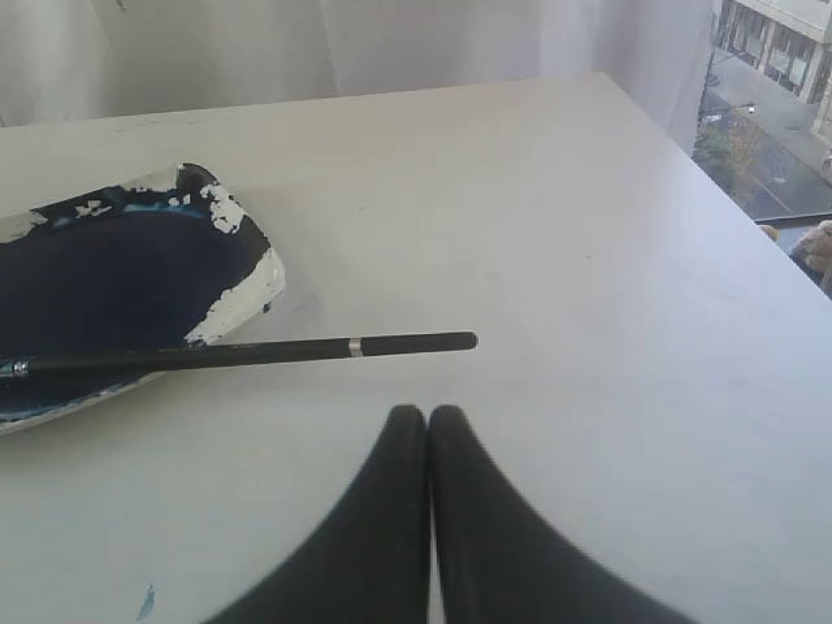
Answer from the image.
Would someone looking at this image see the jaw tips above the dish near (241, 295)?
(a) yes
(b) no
b
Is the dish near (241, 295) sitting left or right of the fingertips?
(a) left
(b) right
a
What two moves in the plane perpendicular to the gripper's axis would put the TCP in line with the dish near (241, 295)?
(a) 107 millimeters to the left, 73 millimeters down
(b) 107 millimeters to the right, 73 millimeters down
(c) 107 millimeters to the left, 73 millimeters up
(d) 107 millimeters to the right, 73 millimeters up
a
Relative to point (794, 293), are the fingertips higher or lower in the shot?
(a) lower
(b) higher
a
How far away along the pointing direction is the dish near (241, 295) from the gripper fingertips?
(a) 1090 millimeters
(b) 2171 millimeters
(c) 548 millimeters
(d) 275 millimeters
d
